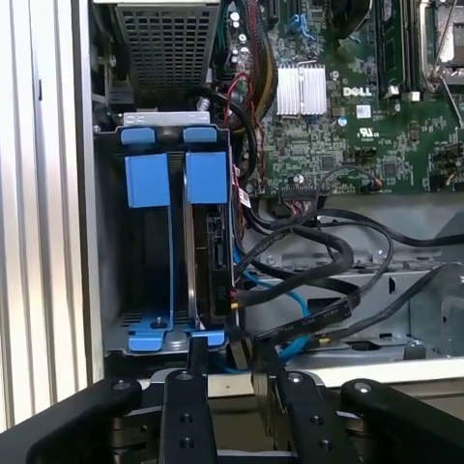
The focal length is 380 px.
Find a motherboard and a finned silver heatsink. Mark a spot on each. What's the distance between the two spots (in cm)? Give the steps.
Motherboard: pixel (399, 94), depth: about 33.0 cm
Finned silver heatsink: pixel (301, 92), depth: about 33.0 cm
Difference in the image plane: about 8.6 cm
Depth difference = 33.0 - 33.0 = 0.0 cm
Straight-line distance = sqrt(difference in the image plane^2 + depth difference^2) = sqrt(8.6^2 + 0.0^2) = 8.6 cm
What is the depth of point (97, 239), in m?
0.18
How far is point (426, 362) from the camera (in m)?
0.19
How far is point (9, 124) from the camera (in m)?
0.34
